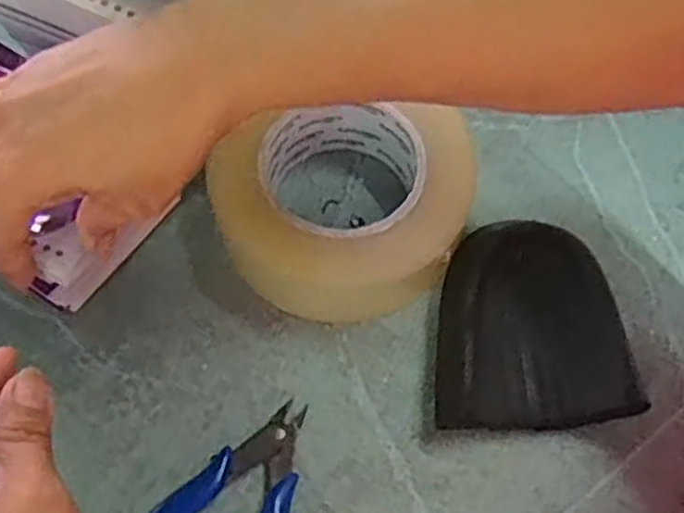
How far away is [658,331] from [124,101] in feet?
0.949

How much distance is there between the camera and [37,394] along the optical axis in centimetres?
29.0

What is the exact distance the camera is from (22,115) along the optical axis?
0.834 feet

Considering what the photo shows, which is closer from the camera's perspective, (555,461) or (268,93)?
(268,93)

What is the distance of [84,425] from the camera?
0.361 metres

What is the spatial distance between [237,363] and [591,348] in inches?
6.88

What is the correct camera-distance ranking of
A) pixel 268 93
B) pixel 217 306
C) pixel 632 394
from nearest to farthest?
pixel 268 93 → pixel 632 394 → pixel 217 306

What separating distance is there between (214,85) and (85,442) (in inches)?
7.83

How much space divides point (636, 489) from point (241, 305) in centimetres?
21.5

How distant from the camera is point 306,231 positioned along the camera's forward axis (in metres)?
0.351

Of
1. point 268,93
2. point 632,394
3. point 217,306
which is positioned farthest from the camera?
point 217,306

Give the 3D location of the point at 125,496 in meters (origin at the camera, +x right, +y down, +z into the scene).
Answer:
(-0.099, 0.110, 0.347)

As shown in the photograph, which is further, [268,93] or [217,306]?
[217,306]

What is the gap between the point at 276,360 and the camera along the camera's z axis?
1.227ft

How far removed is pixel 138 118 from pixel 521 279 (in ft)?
0.680

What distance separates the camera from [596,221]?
408 mm

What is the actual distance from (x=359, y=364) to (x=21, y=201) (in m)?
0.177

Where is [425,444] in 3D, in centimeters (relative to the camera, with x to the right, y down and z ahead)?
(4.0, 9.1, 35.9)

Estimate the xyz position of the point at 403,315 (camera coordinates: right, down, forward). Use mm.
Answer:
(31, 30, 382)

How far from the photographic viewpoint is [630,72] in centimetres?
26.6

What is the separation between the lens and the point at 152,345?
1.242 ft

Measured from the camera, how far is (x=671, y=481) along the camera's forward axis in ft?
1.160

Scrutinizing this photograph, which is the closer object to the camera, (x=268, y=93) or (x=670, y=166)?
(x=268, y=93)
